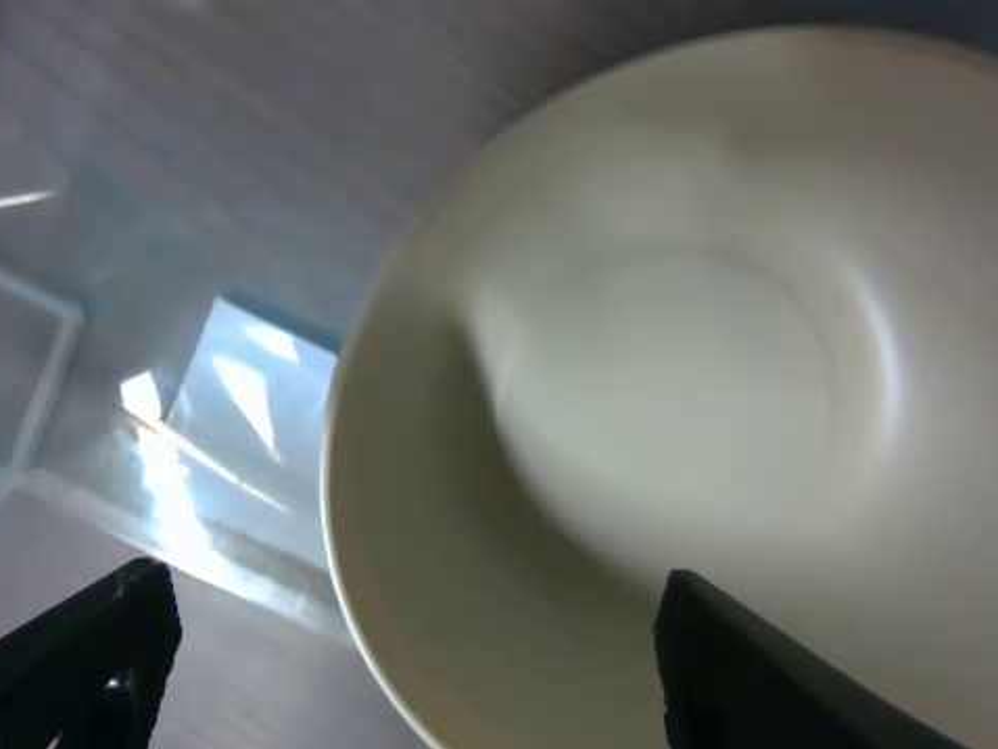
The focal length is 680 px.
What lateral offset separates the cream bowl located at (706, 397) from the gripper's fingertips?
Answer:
8.2 cm to the right
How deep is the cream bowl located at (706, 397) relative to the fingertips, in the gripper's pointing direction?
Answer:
9.6 cm
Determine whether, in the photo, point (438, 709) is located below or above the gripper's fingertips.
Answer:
below
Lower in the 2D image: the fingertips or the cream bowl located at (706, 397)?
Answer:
the fingertips
